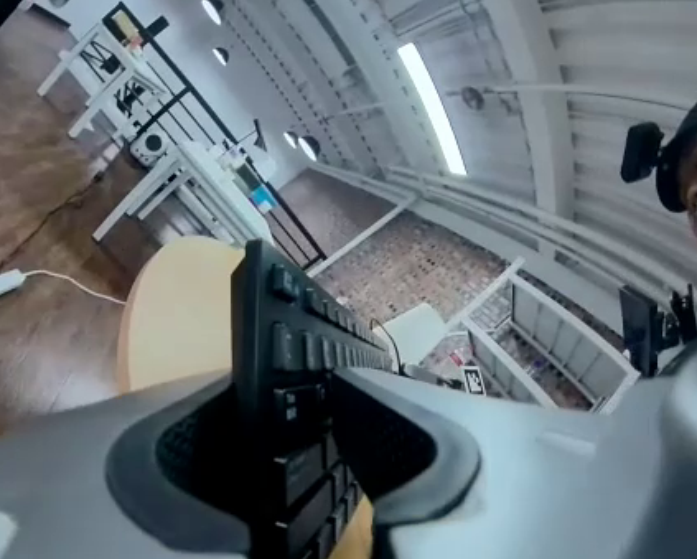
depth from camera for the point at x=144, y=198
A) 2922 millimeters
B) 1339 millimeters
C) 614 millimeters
B) 1339 millimeters
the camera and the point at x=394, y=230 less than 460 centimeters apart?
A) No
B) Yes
B) Yes
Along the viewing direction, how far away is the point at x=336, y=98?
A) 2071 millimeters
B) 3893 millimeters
B) 3893 millimeters
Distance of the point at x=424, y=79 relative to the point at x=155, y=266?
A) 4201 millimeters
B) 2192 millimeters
B) 2192 millimeters
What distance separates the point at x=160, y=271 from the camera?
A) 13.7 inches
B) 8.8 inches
A) 13.7 inches
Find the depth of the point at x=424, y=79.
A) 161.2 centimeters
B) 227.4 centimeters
A) 161.2 centimeters
